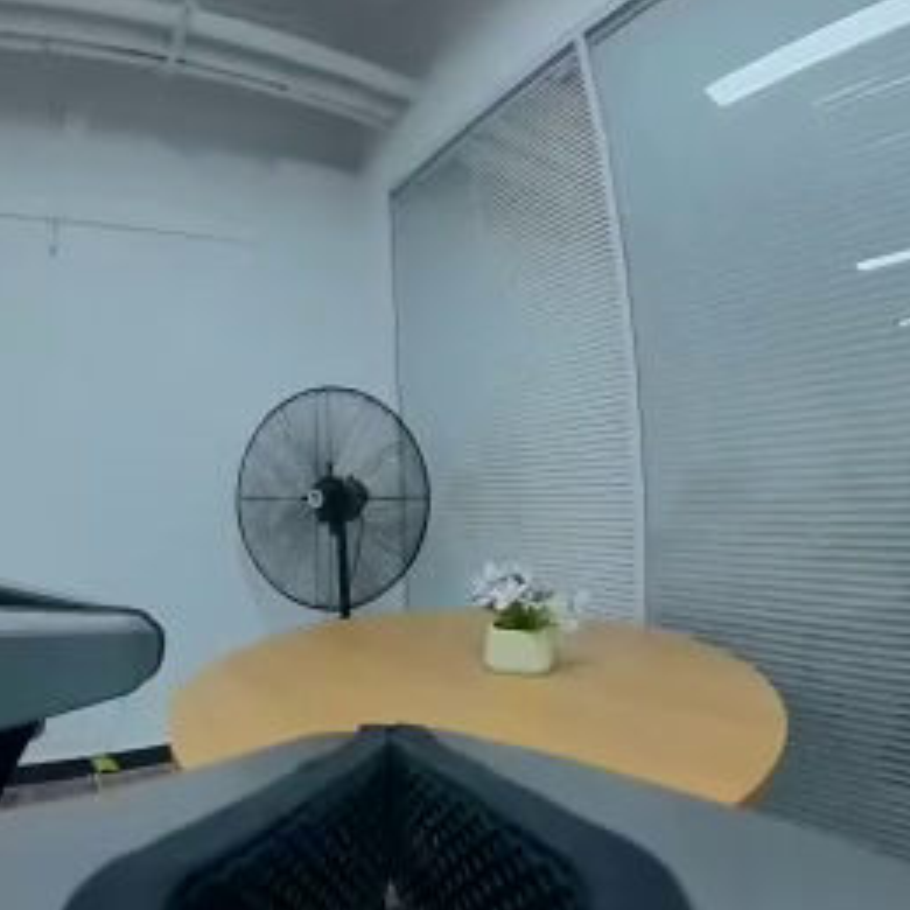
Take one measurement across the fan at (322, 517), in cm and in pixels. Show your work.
Actual size: about 76.6 cm
Opposite edges: (286, 591), (380, 404)
Apparent size = sqrt((380 - 286)^2 + (591 - 404)^2) = 209 px
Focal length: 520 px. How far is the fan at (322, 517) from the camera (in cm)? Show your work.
Depth = focal length * actual size / apparent size = 520 * 76.6 / 209 = 190.6 cm
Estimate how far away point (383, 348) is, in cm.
218.7
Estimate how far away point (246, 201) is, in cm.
206.1
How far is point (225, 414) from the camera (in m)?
1.977
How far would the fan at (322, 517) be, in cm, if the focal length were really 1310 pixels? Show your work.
Depth = focal length * actual size / apparent size = 1310 * 76.6 / 209 = 480.1 cm
